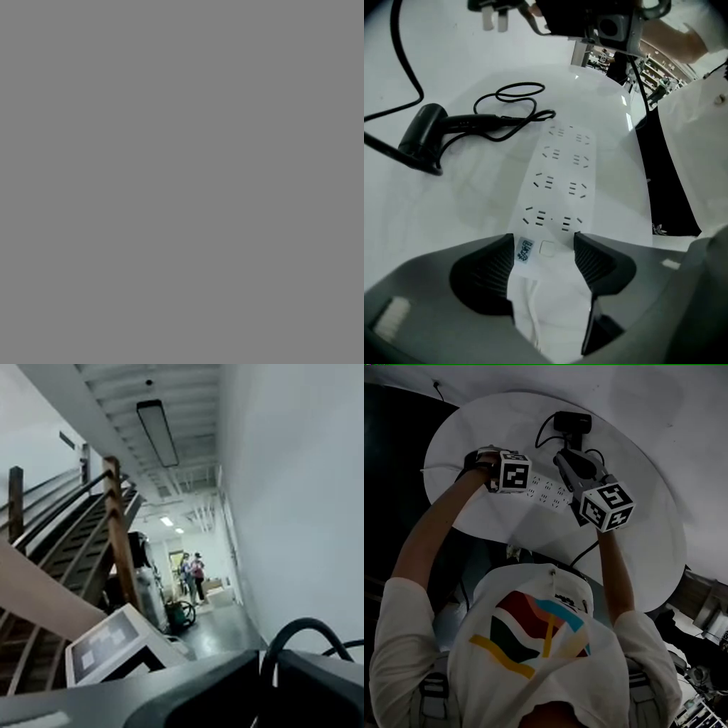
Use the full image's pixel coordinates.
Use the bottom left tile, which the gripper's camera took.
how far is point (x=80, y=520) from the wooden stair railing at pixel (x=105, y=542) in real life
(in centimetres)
67.2 centimetres.
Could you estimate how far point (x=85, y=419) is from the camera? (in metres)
1.886 metres.
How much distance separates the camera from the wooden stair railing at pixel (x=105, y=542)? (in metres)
2.455 metres.
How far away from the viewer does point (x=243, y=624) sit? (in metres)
3.335 metres.
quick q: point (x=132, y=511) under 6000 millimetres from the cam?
Yep.
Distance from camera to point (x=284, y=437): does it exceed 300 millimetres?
Yep.
